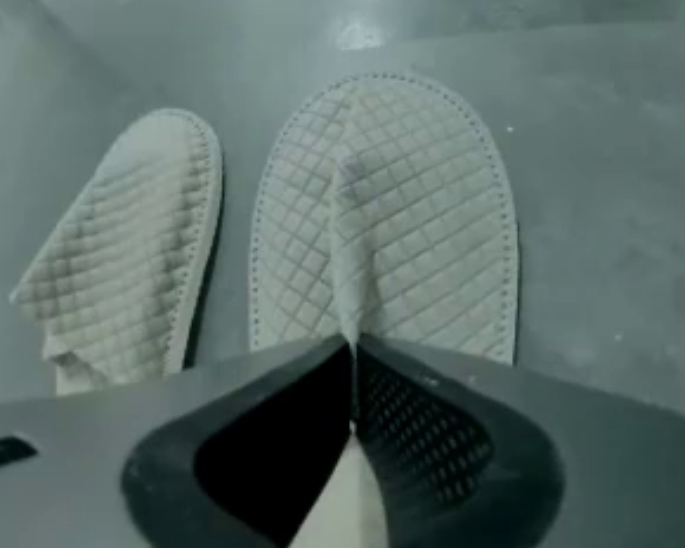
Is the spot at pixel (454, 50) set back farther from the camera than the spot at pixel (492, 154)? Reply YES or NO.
YES
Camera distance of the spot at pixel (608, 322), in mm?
130
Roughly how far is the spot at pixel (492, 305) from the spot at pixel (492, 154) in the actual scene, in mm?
63
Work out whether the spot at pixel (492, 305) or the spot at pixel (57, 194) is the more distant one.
spot at pixel (57, 194)
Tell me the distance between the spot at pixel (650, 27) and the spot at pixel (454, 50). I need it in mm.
124
